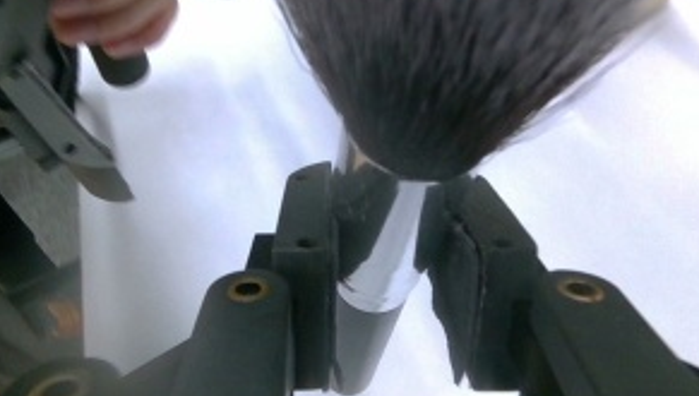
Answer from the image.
which one closer to camera, the spot at pixel [279, 56] or the spot at pixel [241, 318]?
[A] the spot at pixel [241, 318]
[B] the spot at pixel [279, 56]
A

I want to know how far the spot at pixel [169, 334] is from the camera.
[A] 261 mm
[B] 181 mm
[C] 377 mm
A

Nearer to camera: the spot at pixel [147, 145], or the spot at pixel [128, 34]?
[A] the spot at pixel [128, 34]
[B] the spot at pixel [147, 145]
A

Are the camera and the spot at pixel [575, 138] separated by more than 100 mm?
[A] No
[B] Yes
B

Tell me the distance from the viewpoint to the spot at pixel [558, 186].
[A] 537 mm
[B] 267 mm
B

